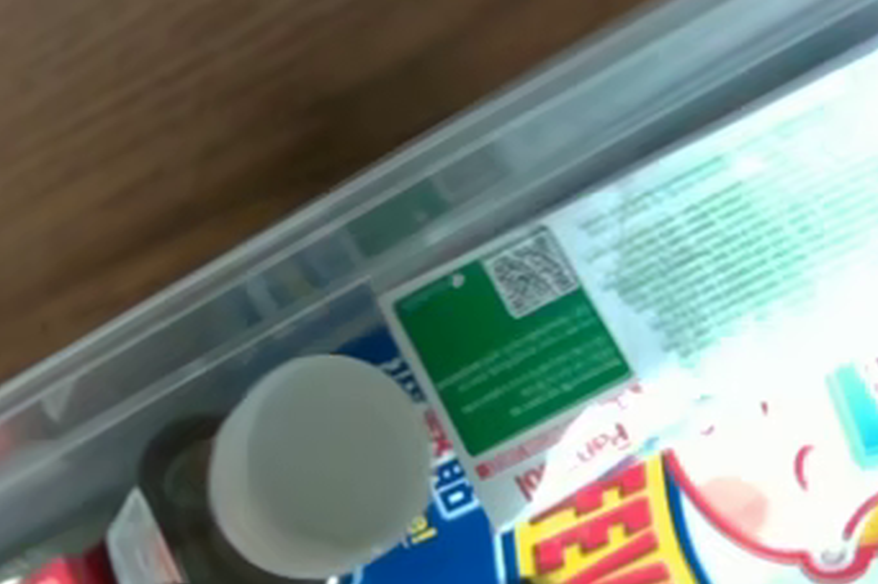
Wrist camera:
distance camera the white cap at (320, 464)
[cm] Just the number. 12.1
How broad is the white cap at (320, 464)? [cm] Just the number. 3.2
